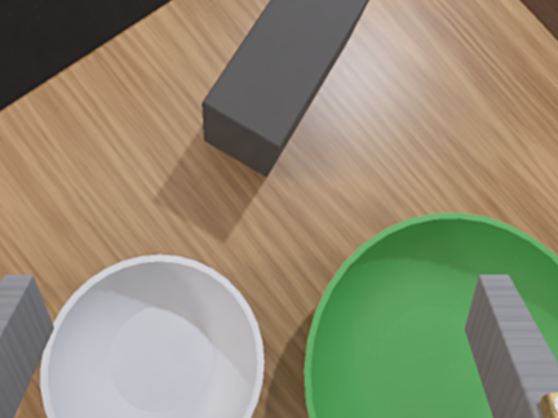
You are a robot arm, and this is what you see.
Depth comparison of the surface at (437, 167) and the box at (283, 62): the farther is the surface at (437, 167).
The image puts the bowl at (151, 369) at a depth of 28.6 centimeters.
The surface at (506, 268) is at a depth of 30.0 centimeters.
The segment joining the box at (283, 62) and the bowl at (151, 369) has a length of 17.2 centimeters.
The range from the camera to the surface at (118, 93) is 31.2 centimeters.
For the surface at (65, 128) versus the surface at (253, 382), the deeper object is the surface at (65, 128).
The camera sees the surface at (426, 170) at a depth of 32.7 centimeters.
